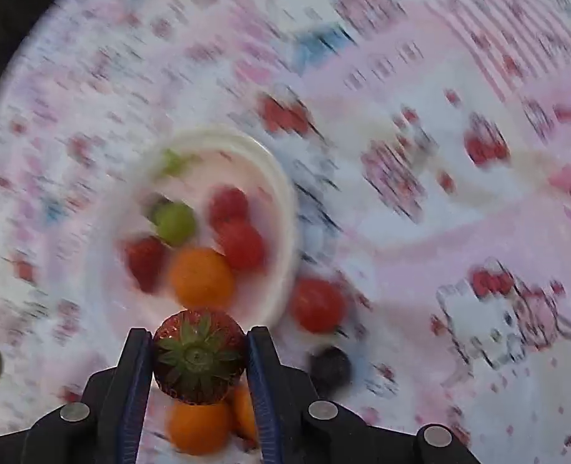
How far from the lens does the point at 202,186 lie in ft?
1.002

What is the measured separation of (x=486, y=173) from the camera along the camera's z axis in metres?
0.196

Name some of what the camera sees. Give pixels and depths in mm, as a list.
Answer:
- tomato (316, 305): 202 mm
- dark fruit (329, 367): 200 mm
- red strawberry (199, 364): 109 mm
- plate (280, 194): 249 mm

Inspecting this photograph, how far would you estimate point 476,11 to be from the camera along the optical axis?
8.26 inches

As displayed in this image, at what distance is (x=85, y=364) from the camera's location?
0.282 meters

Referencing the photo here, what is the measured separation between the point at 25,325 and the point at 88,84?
32.1 cm

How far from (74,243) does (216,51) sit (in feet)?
0.783

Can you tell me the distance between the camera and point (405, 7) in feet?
0.796

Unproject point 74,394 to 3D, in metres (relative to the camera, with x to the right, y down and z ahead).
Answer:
(-0.175, 0.143, 0.274)

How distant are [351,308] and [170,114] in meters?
0.241

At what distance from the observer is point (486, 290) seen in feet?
0.568

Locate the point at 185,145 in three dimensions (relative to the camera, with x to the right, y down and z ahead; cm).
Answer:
(-8.0, -7.2, 30.4)

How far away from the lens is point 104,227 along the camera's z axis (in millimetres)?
318

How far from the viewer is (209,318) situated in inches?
4.65

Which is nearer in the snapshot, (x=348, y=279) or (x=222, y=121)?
(x=348, y=279)

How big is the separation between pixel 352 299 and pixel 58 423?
17.2cm

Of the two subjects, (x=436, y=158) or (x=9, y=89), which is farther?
(x=9, y=89)

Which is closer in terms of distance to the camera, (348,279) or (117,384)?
(117,384)
